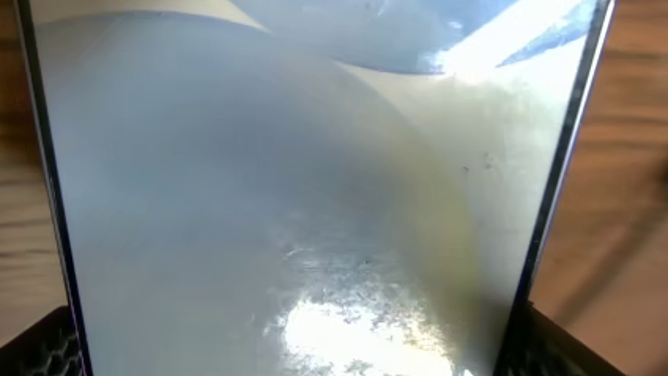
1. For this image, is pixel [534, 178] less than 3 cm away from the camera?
no
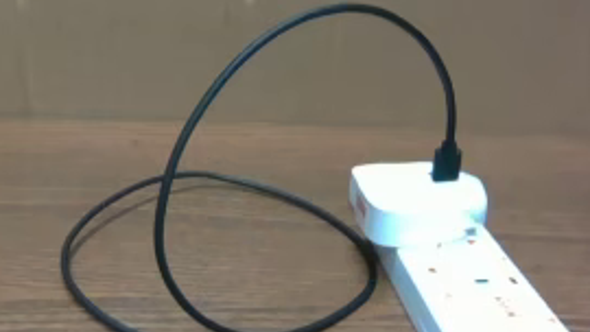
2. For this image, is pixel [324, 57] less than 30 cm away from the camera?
no
